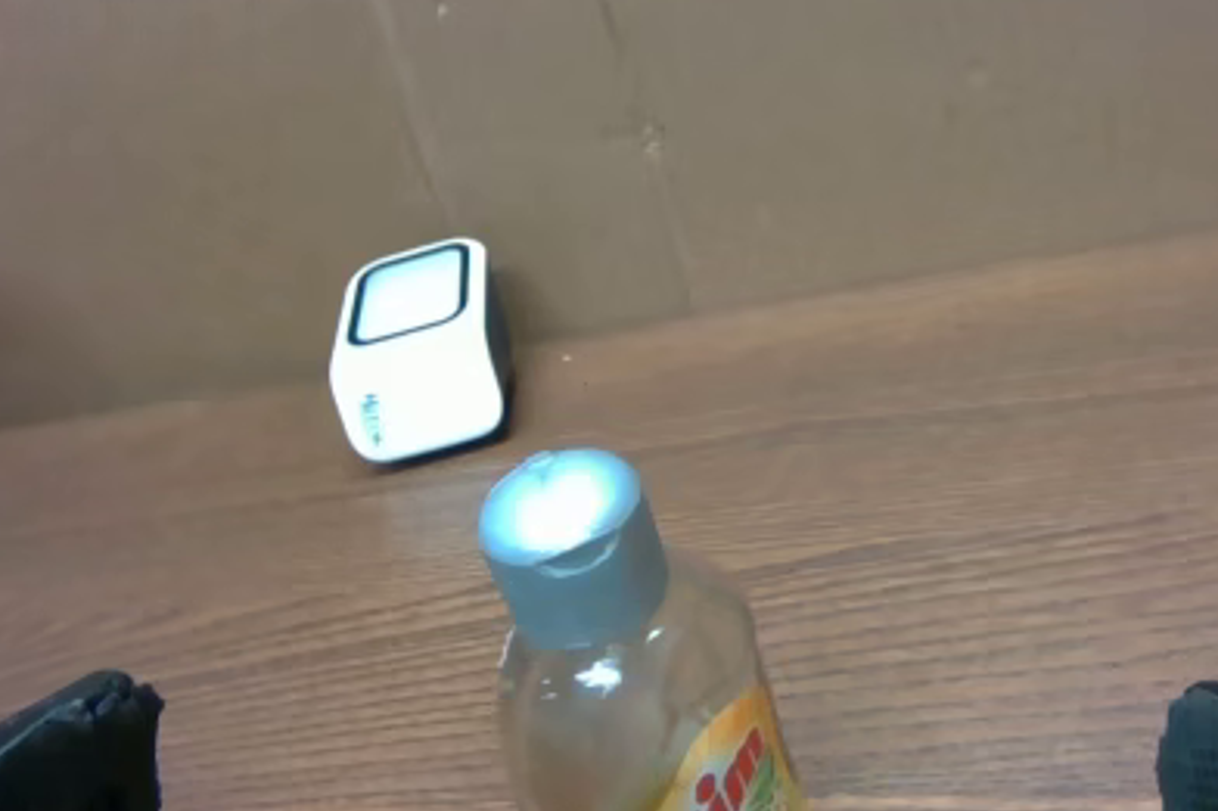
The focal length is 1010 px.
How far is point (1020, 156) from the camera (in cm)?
56.5
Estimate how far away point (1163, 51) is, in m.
0.525
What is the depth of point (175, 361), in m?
0.768
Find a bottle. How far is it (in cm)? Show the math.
Pixel: (644, 750)
Endpoints: (505, 742), (758, 666)
Apparent span = √((758 − 505)² + (742 − 666)²) = 264 px
True span ≈ 5.2 cm
Distance = focal length × true span / apparent span = 1010 × 5.2 / 264 = 19.9 cm
